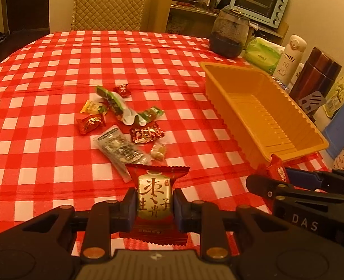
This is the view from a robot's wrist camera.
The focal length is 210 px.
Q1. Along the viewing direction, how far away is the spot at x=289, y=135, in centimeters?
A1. Its depth is about 43.3 cm.

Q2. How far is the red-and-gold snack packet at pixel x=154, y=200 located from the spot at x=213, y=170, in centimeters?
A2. That's roughly 20.2 cm.

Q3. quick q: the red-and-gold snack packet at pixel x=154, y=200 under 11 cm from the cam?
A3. No

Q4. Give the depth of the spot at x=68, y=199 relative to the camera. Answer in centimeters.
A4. Somewhere near 23.5 cm.

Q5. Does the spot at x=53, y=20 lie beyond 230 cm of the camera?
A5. No

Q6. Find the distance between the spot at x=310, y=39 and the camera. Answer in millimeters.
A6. About 1035 mm from the camera.

